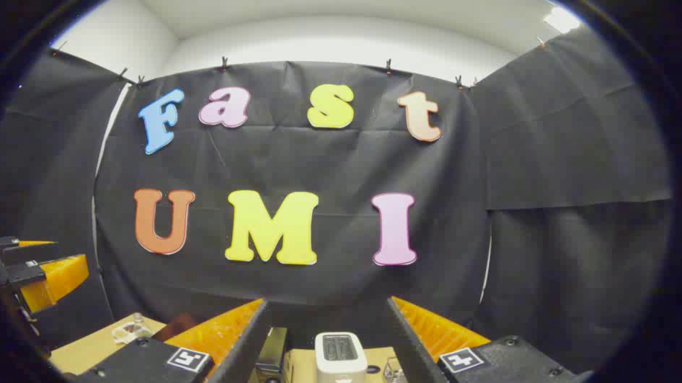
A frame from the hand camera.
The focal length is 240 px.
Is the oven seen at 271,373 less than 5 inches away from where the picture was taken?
Nope
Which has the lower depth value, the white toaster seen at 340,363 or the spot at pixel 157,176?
The white toaster seen at 340,363
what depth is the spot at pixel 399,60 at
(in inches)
41.9 inches
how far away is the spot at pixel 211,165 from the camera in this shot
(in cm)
82.2 centimetres
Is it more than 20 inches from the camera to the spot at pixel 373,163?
Yep
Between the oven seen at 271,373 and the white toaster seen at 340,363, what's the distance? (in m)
0.170 metres
